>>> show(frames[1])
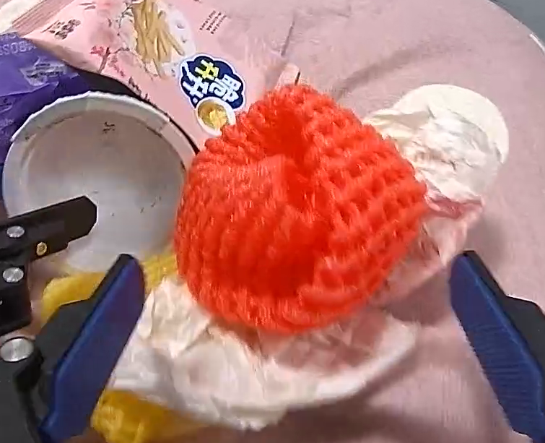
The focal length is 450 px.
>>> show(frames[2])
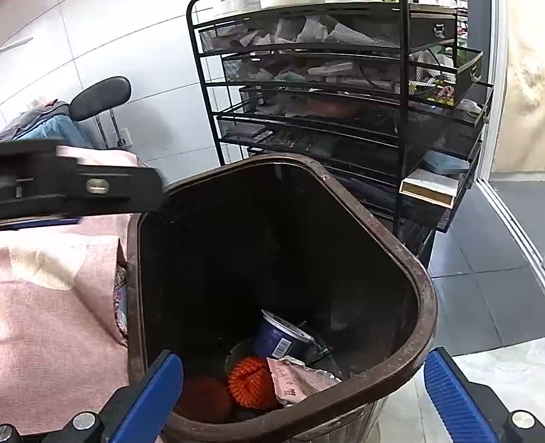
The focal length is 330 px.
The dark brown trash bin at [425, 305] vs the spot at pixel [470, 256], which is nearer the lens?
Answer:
the dark brown trash bin at [425, 305]
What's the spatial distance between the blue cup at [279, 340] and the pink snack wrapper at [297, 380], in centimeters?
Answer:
8.5 centimeters
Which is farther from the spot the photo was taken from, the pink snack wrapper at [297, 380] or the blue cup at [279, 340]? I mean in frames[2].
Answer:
the blue cup
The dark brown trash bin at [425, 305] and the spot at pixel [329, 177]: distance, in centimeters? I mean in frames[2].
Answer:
17.1 centimeters
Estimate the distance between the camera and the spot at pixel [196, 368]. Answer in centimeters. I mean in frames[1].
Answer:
12.9 centimeters
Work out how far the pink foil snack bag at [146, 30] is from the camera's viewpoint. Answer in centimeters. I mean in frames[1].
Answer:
18.7 centimeters
